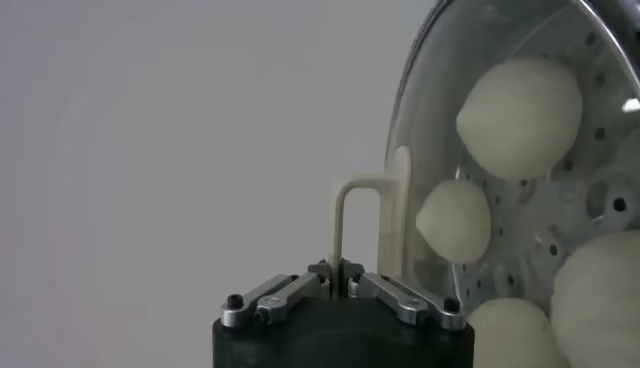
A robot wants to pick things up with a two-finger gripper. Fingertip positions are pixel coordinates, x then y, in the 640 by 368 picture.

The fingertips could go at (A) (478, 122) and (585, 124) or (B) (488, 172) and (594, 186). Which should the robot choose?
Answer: A

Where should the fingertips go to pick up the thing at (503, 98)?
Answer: [[511, 50], [511, 190]]

